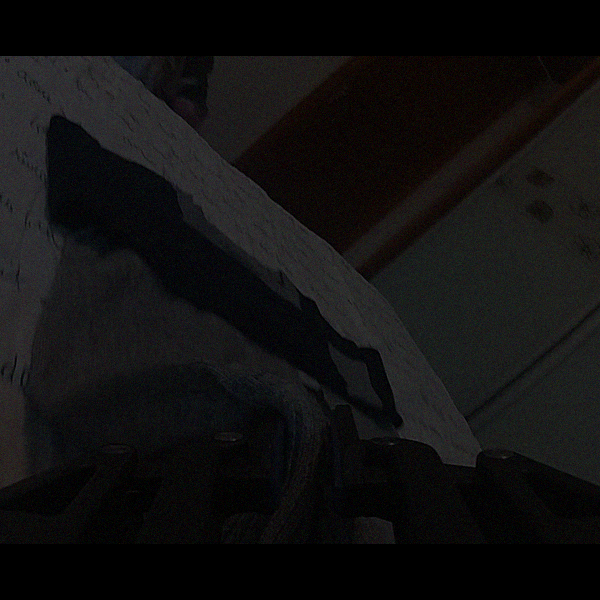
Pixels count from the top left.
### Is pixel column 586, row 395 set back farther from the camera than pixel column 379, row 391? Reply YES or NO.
YES

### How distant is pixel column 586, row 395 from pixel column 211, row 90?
roughly 223.5 cm

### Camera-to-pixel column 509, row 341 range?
The camera is 139.3 cm from pixel column 509, row 341.

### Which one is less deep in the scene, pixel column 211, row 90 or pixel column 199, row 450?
Pixel column 199, row 450 is closer.

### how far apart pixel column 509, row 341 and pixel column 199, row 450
Around 144.2 cm, point to point.

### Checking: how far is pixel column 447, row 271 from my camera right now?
Around 174.0 cm.

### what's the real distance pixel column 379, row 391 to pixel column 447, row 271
123.1 cm

